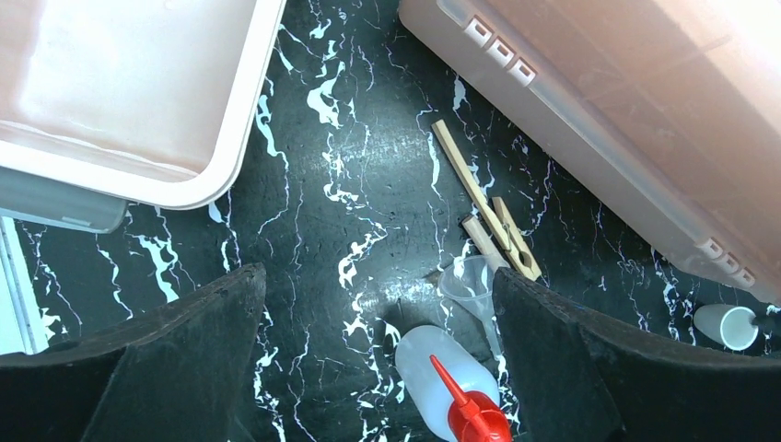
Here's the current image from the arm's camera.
**If the gripper slid straight sideways into the white cup, which side of the white cup, as the camera sees it, would not take the hit, right or left? Format: JSON**
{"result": "right"}

**If you had to nudge the white cup into the gripper's reach, which direction, right or left, in the camera frame would you nudge it? Format: JSON**
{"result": "left"}

**Which wording, closer to or farther from, turns 'the white cup is ___ the lens than the bottle @ column 440, row 372' into an incorrect statement? Format: JSON**
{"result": "closer to"}

